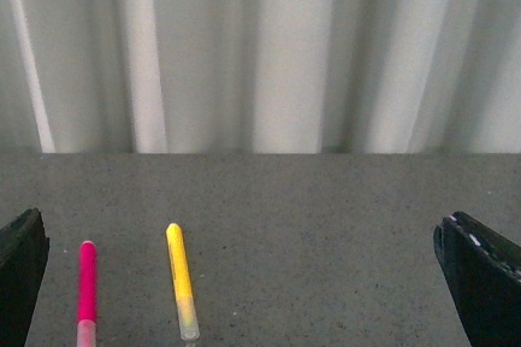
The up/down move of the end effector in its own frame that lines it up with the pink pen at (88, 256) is 285 millimeters down.
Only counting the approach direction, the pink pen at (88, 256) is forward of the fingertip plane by 265 millimeters.
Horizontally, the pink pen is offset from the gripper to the left.
